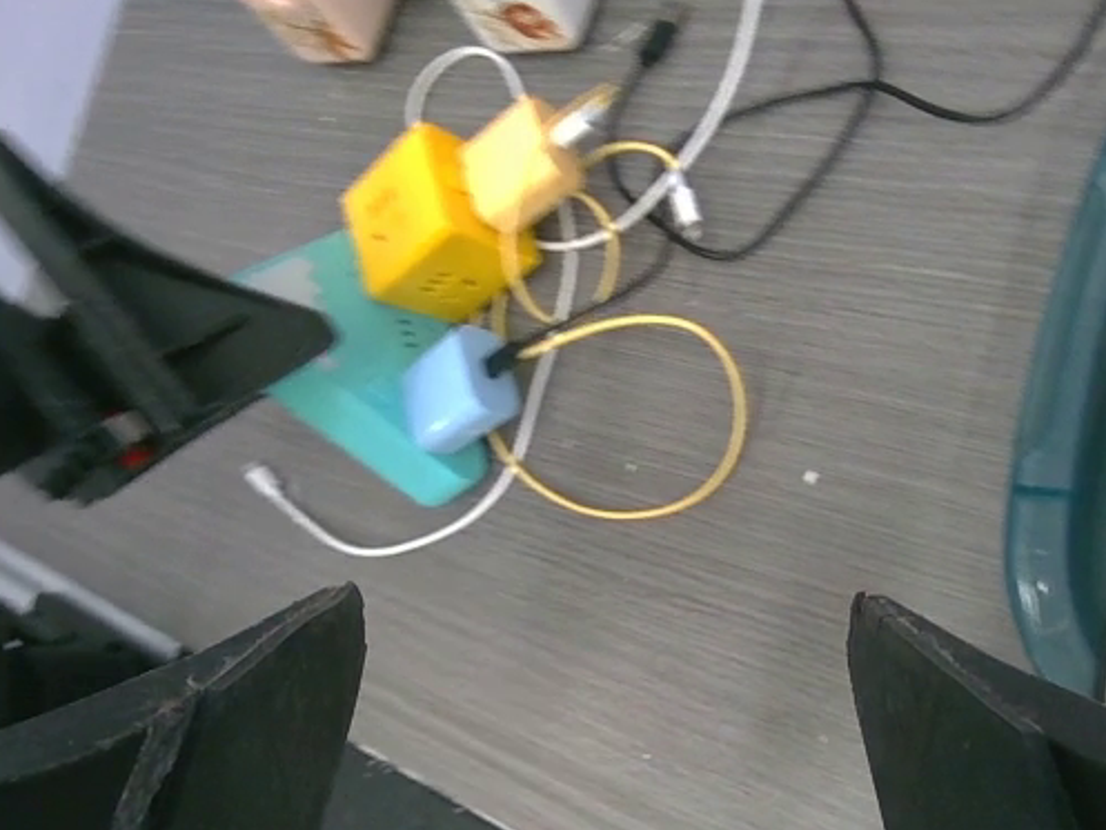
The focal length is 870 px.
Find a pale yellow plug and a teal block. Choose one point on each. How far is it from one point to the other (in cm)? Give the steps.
Pale yellow plug: at (519, 174), depth ≈ 36.8 cm
Teal block: at (348, 397), depth ≈ 36.5 cm
Difference across the image ≈ 11.8 cm
Depth difference = 36.8 - 36.5 = 0.3 cm
Straight-line distance = √(difference across the image² + depth difference²) = √(11.8² + 0.3²) = 11.8 cm
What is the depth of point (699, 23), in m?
0.406
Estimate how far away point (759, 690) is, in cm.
35.2
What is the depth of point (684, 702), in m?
0.365
